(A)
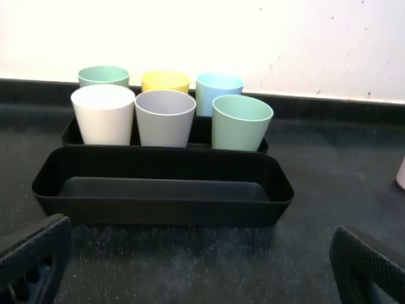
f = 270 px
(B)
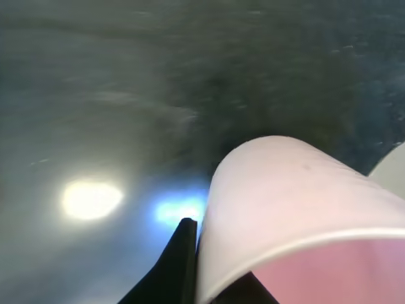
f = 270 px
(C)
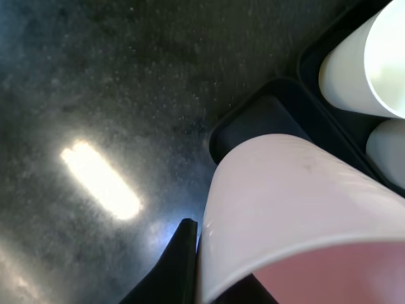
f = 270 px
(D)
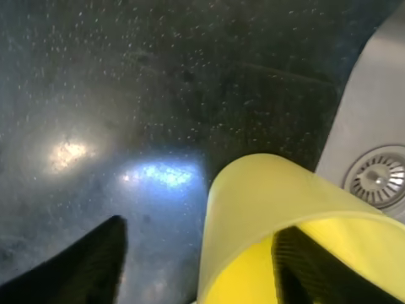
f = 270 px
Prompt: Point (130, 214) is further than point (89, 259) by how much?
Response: 3.6 in

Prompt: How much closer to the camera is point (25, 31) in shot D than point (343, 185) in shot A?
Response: 10.6 in

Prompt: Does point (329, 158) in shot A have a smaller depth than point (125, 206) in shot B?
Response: no

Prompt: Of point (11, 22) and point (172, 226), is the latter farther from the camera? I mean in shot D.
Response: yes

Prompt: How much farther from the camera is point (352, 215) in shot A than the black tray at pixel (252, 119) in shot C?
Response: 3.8 in

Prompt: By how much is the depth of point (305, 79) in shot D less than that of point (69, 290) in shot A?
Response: 2.6 in

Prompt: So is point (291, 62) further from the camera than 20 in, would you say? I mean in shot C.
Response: no

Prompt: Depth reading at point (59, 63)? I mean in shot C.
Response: 9.3 in

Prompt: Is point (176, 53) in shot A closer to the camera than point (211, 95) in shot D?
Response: no

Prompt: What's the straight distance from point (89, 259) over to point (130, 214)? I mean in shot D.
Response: 3.6 in

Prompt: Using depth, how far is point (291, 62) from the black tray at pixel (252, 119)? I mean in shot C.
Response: 2.5 in

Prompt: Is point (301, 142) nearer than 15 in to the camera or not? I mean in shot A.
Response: no

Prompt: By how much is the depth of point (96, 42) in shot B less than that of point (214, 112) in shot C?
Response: 4.3 in

